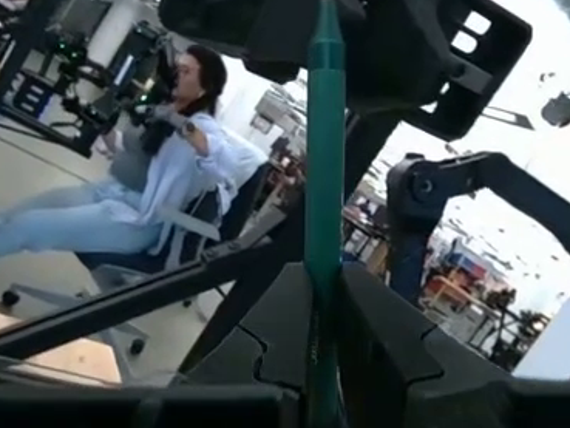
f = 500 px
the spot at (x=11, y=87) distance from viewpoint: 1.3 meters
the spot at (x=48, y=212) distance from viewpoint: 2.0 meters
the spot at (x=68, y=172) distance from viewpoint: 3.2 meters
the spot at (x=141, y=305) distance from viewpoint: 0.4 meters
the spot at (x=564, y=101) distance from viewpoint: 3.6 meters
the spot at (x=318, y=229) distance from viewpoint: 0.1 meters
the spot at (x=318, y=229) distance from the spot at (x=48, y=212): 2.2 meters
